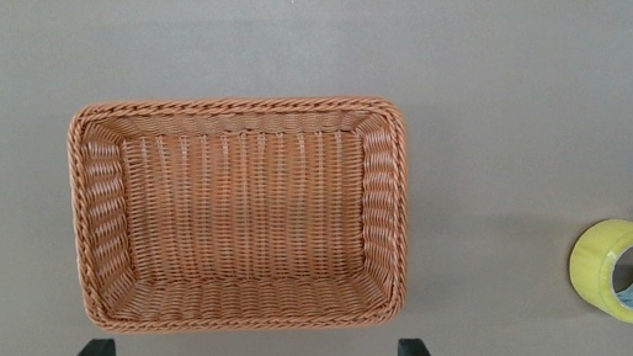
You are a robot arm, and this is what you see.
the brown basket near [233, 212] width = 23.9 cm
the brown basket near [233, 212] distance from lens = 54.9 cm
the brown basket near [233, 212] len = 33.7 cm
